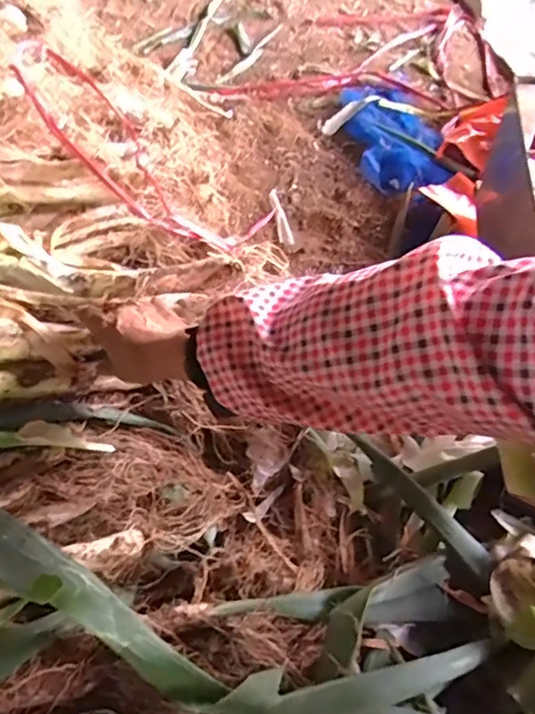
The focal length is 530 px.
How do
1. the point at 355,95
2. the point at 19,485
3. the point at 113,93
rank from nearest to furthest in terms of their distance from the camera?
1. the point at 19,485
2. the point at 113,93
3. the point at 355,95

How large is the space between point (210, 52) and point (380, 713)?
54.78 inches

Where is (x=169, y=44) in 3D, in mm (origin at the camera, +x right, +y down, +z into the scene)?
(-242, -775, 1330)

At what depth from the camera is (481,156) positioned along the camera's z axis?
1001 mm

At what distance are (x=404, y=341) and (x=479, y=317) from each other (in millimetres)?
40

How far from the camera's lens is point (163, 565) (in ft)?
1.709

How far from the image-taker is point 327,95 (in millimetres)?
1201

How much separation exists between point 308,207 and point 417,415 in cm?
78.1

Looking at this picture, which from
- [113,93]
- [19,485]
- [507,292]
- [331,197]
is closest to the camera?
[507,292]

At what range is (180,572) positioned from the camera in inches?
20.13

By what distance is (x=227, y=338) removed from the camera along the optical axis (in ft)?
1.230

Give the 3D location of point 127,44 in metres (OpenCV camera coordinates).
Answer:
(-0.355, -0.795, 1.369)

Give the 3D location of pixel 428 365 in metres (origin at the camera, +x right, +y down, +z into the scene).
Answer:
(0.084, 0.005, 0.271)

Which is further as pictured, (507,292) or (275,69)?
(275,69)

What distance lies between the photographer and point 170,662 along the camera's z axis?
1.357 feet

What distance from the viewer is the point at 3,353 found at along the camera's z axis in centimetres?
52.1

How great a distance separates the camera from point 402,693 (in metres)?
0.484

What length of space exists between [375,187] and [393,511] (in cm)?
65.1

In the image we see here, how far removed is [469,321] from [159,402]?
0.389 metres

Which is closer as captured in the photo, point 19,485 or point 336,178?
point 19,485

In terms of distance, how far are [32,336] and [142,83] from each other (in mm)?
717

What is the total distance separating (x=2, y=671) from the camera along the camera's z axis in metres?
0.400

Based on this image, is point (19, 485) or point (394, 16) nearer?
point (19, 485)
